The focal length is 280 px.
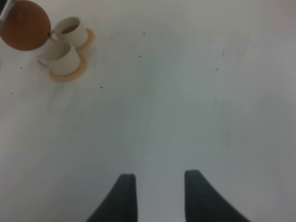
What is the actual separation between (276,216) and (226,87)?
184 mm

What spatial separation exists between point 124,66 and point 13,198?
25.8 centimetres

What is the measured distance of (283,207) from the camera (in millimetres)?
293

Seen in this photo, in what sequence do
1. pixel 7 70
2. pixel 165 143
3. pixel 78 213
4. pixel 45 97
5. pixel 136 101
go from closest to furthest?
pixel 78 213, pixel 165 143, pixel 136 101, pixel 45 97, pixel 7 70

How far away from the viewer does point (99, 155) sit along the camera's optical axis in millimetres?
379

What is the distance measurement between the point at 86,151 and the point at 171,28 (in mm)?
277

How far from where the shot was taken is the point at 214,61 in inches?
17.54

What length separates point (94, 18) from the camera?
599 mm

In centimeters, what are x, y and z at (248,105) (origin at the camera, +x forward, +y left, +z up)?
(38.1, -13.3, 0.7)

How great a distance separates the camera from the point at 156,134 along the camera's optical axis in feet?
1.248

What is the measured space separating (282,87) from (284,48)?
0.080 meters

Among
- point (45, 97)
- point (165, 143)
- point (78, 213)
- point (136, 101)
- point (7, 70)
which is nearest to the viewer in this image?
point (78, 213)

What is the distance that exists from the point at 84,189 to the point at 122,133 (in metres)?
0.089

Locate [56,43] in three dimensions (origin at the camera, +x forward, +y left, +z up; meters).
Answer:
(0.495, 0.157, 0.116)

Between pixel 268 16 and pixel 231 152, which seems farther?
pixel 268 16

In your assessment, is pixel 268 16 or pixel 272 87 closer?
pixel 272 87

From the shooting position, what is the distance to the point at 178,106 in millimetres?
404

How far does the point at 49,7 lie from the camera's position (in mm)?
672

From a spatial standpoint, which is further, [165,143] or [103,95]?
[103,95]

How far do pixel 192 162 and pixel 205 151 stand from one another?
0.022 m

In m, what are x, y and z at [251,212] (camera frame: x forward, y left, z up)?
(0.296, -0.107, -0.104)

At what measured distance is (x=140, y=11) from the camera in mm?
580

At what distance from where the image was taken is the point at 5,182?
1.258 feet
